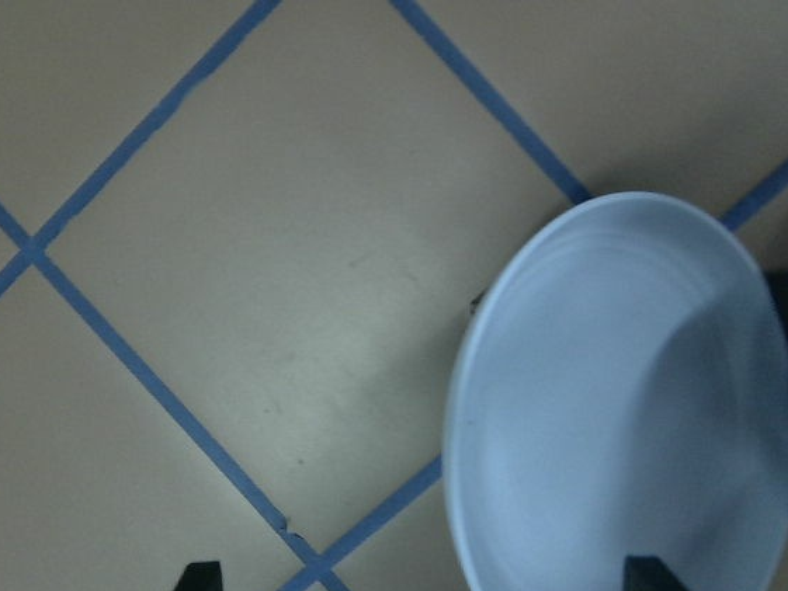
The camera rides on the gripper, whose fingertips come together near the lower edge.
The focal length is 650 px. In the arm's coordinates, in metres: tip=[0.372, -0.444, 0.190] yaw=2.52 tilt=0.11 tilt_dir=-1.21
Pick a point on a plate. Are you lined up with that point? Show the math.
Plate: at (618, 420)
Where the gripper would land: (425, 428)
Gap right in the picture ~ 0.092 m
Gap up in the picture ~ 0.008 m
Picture right, in the arm's axes = (cos(yaw), sin(yaw)) = (cos(2.52), sin(2.52)) = (-0.813, 0.582)
Picture up, in the arm's axes = (-sin(yaw), cos(yaw)) = (-0.582, -0.813)
Move = gap right * picture right + gap up * picture up = 0.092 * (-0.813, 0.582) + 0.008 * (-0.582, -0.813) = (-0.079, 0.047) m
Goal = tip + move = (0.372, -0.444) + (-0.079, 0.047) = (0.293, -0.397) m
Distance to move = sqrt((-0.079)**2 + 0.047**2) = 0.092 m
Lined up (within 0.02 m)? 0.092 >= 0.02, so no
